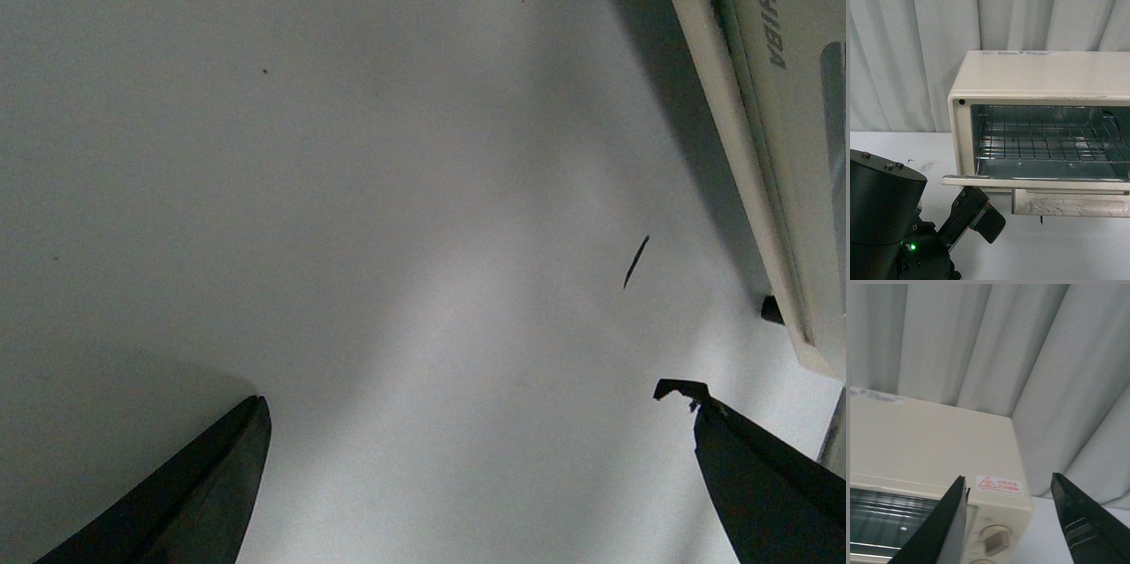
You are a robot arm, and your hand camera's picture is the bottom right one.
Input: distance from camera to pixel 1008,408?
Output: 16.2 in
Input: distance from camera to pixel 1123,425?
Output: 16.0 in
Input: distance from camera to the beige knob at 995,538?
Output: 10.4 in
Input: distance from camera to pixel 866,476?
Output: 8.4 in
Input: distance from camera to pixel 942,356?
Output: 13.9 in
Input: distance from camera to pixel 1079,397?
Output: 15.4 in
